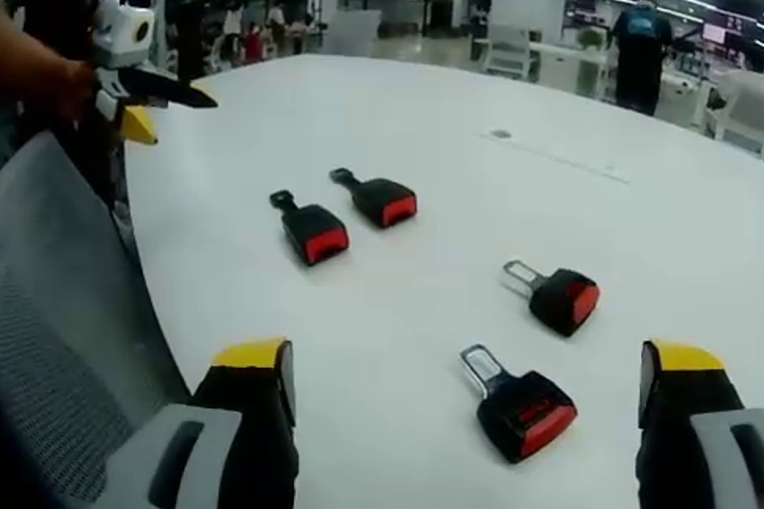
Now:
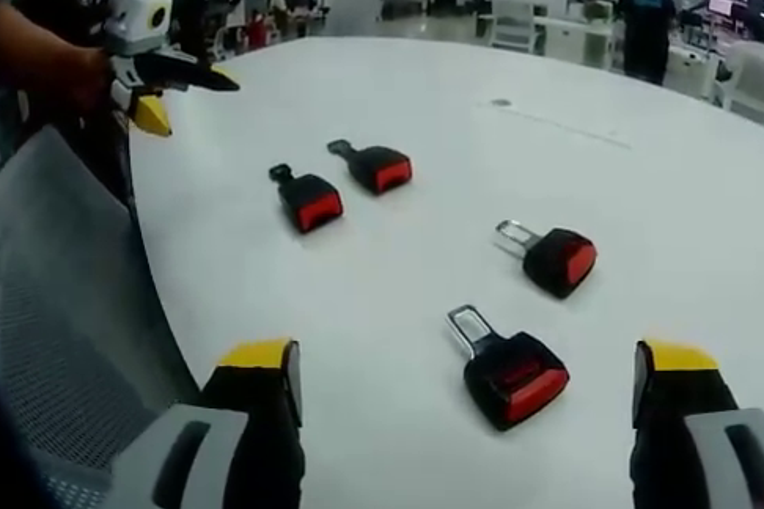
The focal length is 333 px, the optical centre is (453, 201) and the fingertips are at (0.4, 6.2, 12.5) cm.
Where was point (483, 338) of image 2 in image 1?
[495, 377]
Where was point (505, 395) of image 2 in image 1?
[519, 432]
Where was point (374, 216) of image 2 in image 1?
[380, 250]
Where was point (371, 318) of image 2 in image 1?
[382, 356]
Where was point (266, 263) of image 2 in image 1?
[269, 291]
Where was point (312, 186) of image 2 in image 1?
[317, 217]
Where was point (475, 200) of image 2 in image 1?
[479, 237]
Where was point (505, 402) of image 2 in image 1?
[520, 439]
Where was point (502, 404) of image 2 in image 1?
[517, 440]
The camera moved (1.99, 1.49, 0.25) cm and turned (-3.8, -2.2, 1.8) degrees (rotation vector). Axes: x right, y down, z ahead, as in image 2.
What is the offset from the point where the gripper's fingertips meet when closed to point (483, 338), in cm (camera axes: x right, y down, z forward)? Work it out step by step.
Match in image 1: (495, 377)
Lens distortion: too large to triangulate
Depth: about 20.9 cm
Right of the camera: about 2.0 cm
Down from the camera: about 9.2 cm
Offset = (right, down, depth) - fingertips = (2.0, 9.2, 20.9) - (0.4, 6.2, 12.5) = (1.6, 3.0, 8.4) cm
Between the fingers? no
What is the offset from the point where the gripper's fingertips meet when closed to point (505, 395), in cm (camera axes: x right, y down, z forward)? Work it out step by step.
Match in image 1: (519, 432)
Lens distortion: too large to triangulate
Depth: about 15.9 cm
Right of the camera: about 2.8 cm
Down from the camera: about 10.7 cm
Offset = (right, down, depth) - fingertips = (2.8, 10.7, 15.9) - (0.4, 6.2, 12.5) = (2.4, 4.5, 3.4) cm
Between the fingers? no
